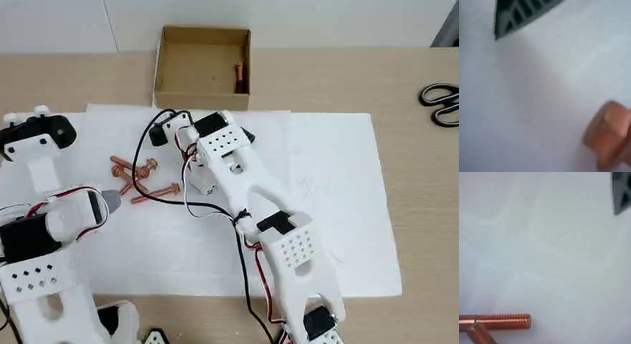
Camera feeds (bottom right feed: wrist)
Q1. Camera-to-point at (580, 315) range?
A1. 259 mm

Q2. how far the point at (574, 311) from the point at (595, 326)
A2. 33 mm

Q3. I want to know how far the point at (498, 299) is from the camera.
A3. 256 mm

